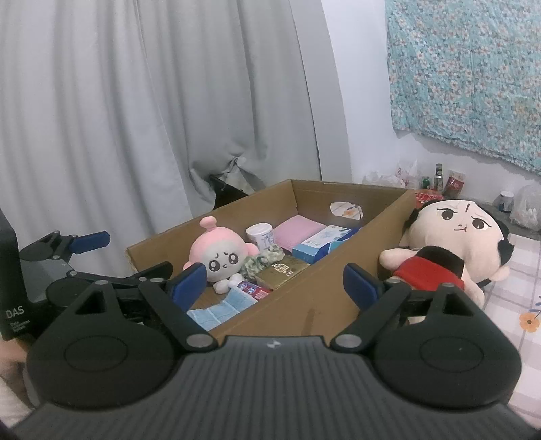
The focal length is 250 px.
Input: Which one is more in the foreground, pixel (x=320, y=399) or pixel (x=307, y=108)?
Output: pixel (x=320, y=399)
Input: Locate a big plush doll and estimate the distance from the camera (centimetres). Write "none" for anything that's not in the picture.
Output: (x=450, y=244), 25.9cm
